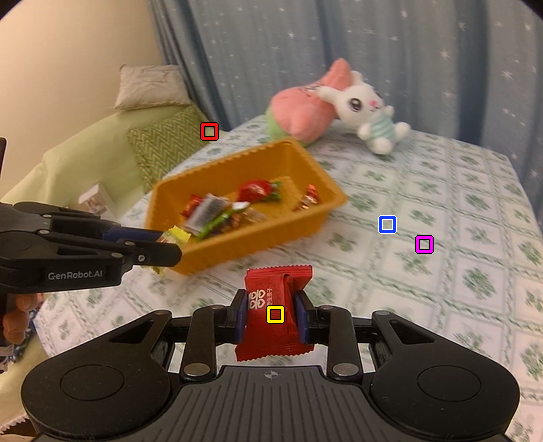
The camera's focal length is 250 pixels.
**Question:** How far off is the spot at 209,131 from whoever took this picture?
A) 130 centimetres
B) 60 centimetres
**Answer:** A

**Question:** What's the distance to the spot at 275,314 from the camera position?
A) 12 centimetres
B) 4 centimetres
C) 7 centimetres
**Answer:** A

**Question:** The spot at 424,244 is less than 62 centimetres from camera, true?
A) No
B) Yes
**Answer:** B

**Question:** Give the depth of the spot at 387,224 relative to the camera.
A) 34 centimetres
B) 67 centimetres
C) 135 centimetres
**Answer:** A

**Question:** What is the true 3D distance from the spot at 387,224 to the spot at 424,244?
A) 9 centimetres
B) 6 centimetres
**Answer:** B

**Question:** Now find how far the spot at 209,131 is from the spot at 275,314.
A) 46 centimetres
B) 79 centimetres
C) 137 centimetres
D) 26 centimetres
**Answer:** C

